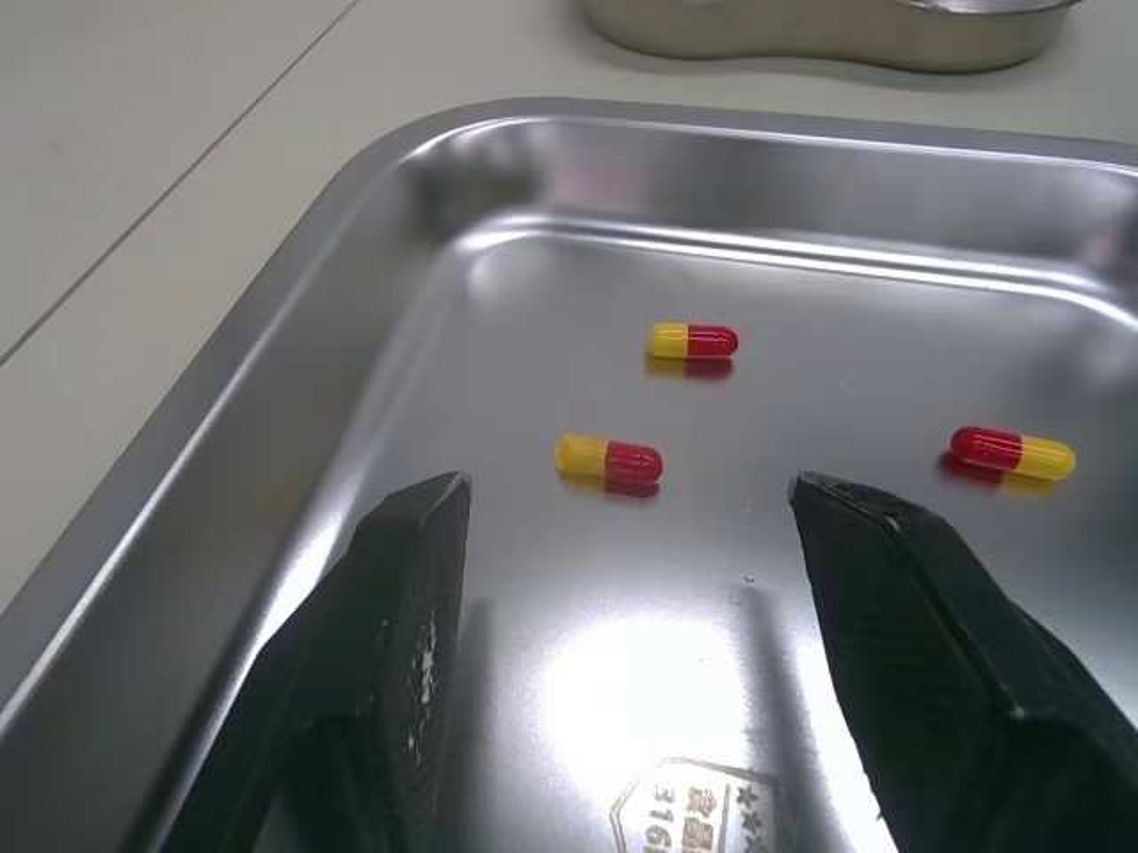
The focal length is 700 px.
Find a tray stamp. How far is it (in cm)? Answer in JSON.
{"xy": [685, 800], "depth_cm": 9.9}
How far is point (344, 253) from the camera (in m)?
0.143
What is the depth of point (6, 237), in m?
0.192
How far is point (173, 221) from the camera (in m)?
0.194
